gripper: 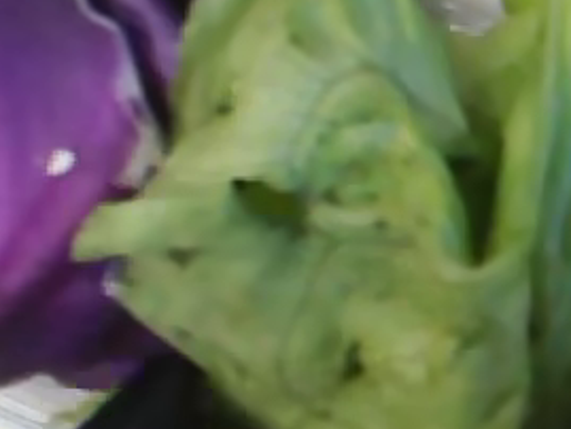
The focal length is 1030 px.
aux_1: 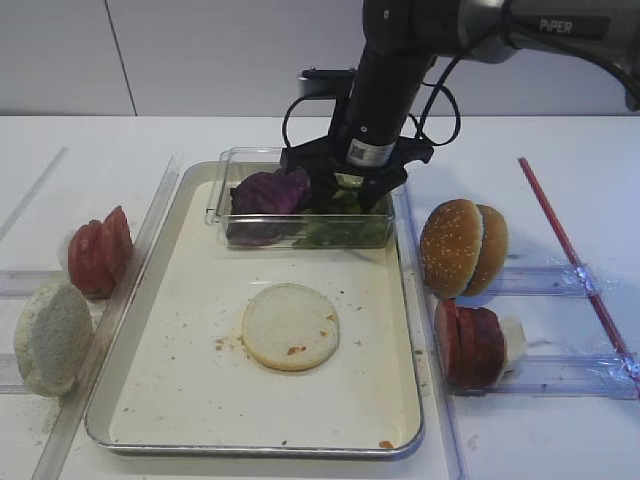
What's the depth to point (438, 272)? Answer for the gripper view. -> 0.095 meters
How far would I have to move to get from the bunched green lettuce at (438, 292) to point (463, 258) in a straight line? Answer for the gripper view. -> 0.004 meters
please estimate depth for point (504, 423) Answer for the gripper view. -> 0.096 meters
